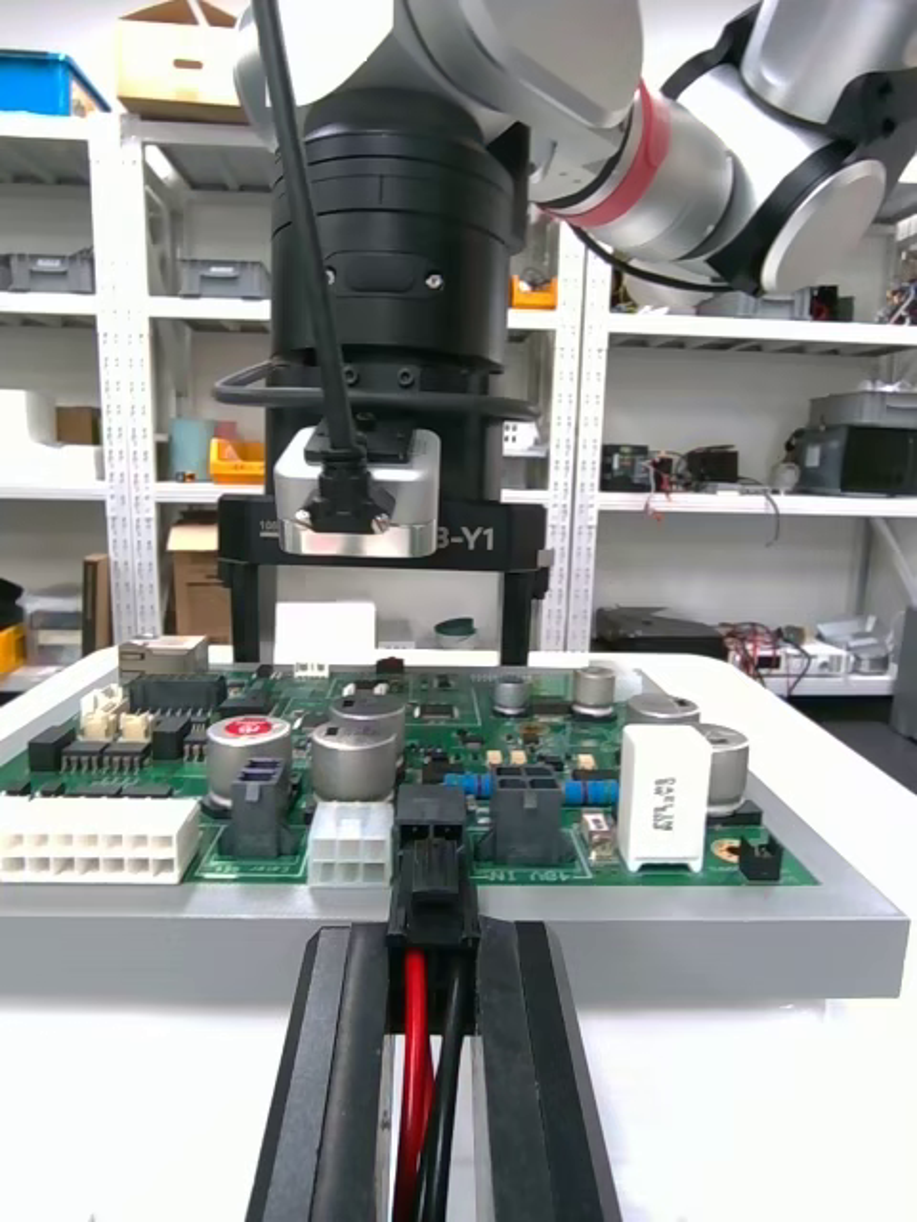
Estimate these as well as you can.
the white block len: 29 millimetres
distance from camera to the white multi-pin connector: 138 millimetres
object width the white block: 18 millimetres
